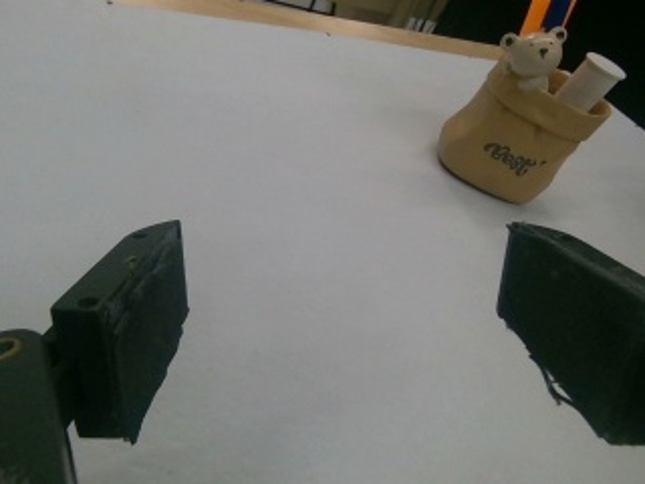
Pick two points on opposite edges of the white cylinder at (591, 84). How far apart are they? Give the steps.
True size: about 2.3 cm
Endpoints: (575, 72), (603, 94)
Size in pixels = sqrt((603 - 575)^2 + (94 - 72)^2) = 36 px
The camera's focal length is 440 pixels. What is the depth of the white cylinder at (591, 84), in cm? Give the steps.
Distance = focal length * true size / size in pixels = 440 * 2.3 / 36 = 28.1 cm
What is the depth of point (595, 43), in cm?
110.9
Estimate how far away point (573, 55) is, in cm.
115.6
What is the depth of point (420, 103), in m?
0.387
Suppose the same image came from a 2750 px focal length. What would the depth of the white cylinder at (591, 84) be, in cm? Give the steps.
Distance = focal length * true size / size in pixels = 2750 * 2.3 / 36 = 175.7 cm
